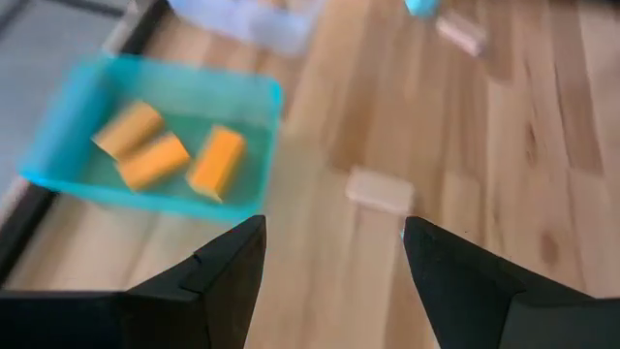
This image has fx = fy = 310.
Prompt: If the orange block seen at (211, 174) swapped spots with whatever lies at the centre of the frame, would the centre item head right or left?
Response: left

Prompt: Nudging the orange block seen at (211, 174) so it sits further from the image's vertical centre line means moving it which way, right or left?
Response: left

